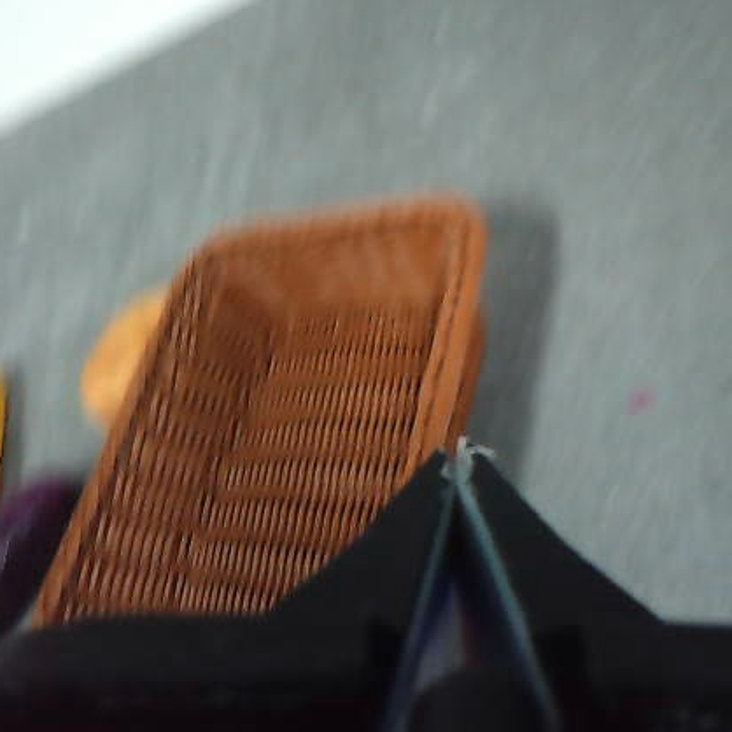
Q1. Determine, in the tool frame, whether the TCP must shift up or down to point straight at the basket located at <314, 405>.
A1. down

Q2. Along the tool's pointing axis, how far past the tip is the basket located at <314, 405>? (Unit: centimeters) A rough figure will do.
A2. 24 cm

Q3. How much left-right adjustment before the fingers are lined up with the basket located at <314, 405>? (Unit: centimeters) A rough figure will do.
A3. left: 8 cm

